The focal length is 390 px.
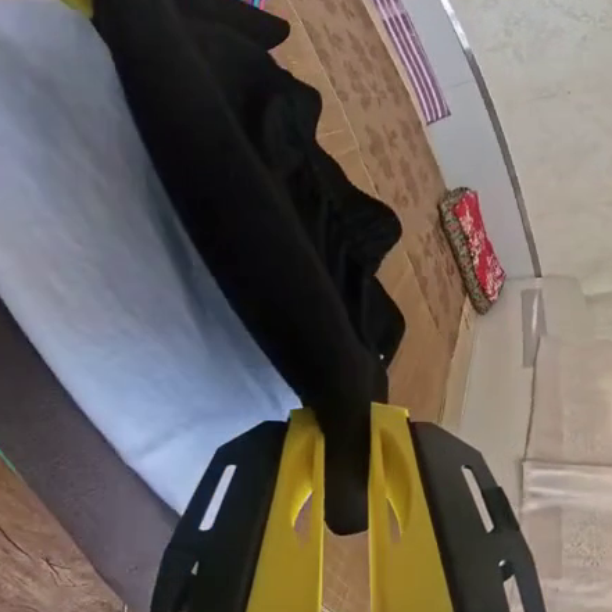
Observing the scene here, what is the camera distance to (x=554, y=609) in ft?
1.738

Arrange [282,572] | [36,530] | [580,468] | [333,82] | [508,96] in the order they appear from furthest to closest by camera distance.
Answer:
1. [508,96]
2. [333,82]
3. [580,468]
4. [36,530]
5. [282,572]

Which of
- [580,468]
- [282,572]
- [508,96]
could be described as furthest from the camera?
[508,96]

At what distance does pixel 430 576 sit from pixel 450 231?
1495 millimetres

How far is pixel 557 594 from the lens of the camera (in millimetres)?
550

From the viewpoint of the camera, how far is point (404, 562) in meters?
0.060

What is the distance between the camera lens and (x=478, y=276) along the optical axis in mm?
1459

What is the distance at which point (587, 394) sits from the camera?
97.0cm

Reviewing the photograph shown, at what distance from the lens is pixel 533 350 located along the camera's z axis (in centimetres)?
124.0

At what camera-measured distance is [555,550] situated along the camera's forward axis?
0.631 meters

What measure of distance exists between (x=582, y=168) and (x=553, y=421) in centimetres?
111.6

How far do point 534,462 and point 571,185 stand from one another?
124.1 cm

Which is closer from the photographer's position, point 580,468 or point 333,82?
point 580,468

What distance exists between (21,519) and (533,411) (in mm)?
1281

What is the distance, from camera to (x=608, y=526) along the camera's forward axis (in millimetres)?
613

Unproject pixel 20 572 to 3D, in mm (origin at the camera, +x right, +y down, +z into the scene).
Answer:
(-499, 389, 446)

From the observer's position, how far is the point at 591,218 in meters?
1.441

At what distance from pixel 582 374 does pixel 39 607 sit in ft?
5.025

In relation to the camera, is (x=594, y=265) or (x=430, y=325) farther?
(x=594, y=265)

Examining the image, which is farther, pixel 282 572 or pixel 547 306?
pixel 547 306

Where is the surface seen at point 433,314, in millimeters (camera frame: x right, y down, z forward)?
(364, 14, 1089)

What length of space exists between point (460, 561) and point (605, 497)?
3.230 feet

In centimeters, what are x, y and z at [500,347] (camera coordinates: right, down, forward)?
(71.1, 12.6, 131.9)
